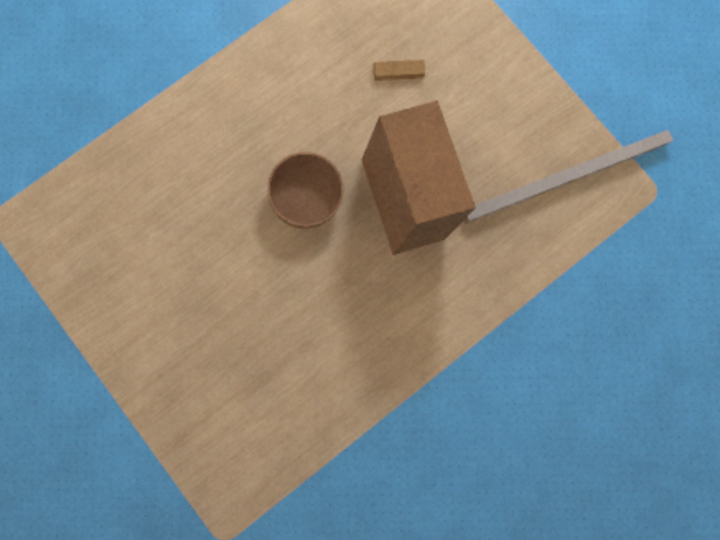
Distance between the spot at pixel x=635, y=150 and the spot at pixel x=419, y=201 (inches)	12.1
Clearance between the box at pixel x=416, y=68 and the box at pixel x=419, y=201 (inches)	3.1
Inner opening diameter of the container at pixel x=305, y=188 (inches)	3.0
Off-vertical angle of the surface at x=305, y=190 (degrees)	90
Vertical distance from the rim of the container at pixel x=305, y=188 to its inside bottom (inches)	1.4
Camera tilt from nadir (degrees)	12
